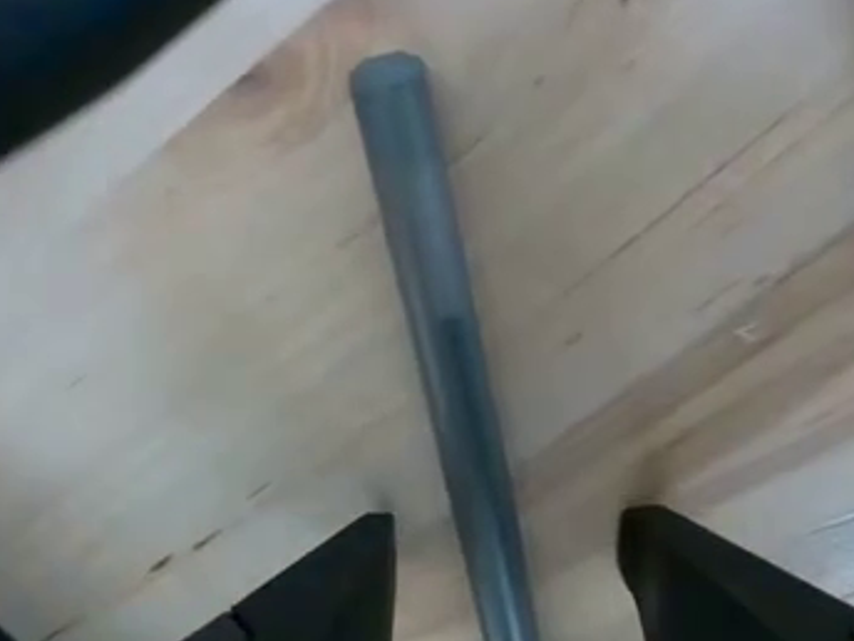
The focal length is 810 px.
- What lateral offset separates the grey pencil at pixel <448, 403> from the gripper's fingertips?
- left 1.0 centimetres
